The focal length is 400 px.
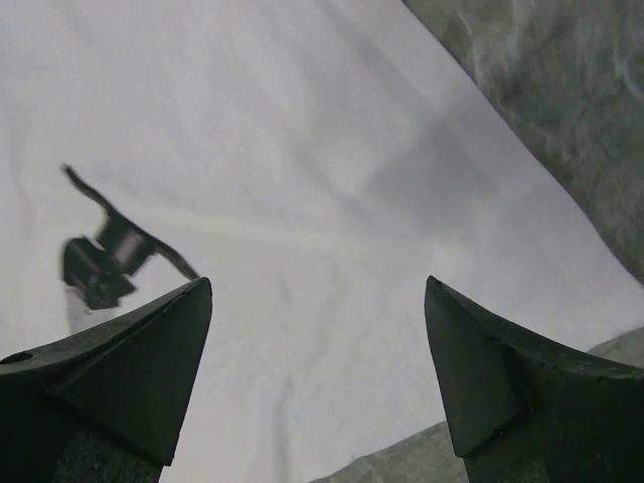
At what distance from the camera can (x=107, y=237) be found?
0.274 m

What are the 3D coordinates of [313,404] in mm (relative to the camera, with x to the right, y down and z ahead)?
(-11, 111, 266)

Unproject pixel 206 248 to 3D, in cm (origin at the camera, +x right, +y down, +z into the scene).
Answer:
(-7.9, 0.6, 25.2)

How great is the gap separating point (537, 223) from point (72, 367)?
0.192 m

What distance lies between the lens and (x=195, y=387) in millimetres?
294

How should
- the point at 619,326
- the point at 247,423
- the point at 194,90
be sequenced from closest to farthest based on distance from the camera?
the point at 619,326
the point at 194,90
the point at 247,423

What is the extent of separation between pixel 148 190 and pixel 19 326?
199mm

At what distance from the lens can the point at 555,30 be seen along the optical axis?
6.51 inches

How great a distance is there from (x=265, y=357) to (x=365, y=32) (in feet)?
0.668

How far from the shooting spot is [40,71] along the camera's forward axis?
0.247m

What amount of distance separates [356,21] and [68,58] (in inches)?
7.07

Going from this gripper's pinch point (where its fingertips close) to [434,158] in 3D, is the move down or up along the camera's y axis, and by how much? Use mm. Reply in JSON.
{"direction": "up", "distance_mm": 58}

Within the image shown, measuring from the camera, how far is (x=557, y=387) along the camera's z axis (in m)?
0.061

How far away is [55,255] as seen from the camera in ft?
0.965

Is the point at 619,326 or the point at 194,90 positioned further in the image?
the point at 194,90

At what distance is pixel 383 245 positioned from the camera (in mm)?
217

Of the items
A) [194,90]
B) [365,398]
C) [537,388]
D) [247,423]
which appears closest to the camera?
[537,388]

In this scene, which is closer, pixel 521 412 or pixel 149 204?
pixel 521 412

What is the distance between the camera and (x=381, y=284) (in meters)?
0.224

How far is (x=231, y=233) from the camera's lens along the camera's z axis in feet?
0.798

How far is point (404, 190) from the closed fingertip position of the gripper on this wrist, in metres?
0.083

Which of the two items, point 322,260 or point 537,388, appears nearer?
point 537,388

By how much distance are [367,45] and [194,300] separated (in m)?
0.141

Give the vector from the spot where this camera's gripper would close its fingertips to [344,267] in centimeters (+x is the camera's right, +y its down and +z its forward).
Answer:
(1.4, -0.3, 7.8)

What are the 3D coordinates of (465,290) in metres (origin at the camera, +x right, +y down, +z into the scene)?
(0.072, 0.027, 0.211)

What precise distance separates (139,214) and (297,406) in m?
0.167

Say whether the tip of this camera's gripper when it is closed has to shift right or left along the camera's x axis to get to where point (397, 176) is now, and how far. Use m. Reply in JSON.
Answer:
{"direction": "right", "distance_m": 0.040}
